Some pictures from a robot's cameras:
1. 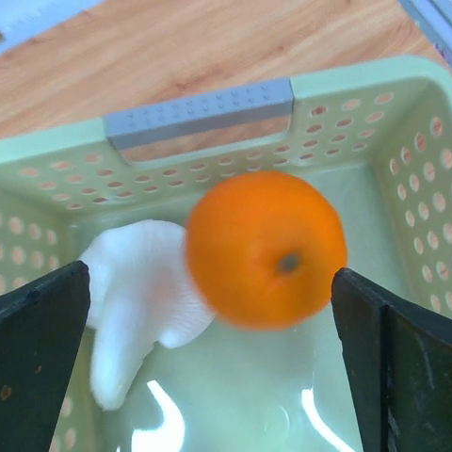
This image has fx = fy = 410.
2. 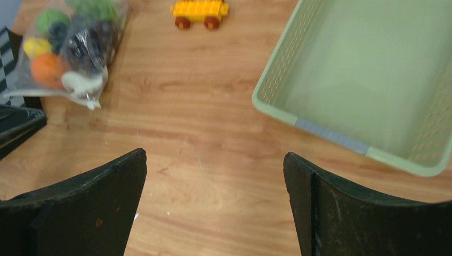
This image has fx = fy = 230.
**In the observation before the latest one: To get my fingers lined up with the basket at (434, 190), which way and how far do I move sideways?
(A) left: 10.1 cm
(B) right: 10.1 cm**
(B) right: 10.1 cm

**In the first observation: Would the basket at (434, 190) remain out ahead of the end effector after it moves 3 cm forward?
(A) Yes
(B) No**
(A) Yes

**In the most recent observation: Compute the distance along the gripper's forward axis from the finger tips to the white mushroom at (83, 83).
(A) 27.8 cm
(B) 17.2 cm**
(A) 27.8 cm

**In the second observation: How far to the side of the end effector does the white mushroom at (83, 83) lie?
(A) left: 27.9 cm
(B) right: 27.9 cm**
(A) left: 27.9 cm

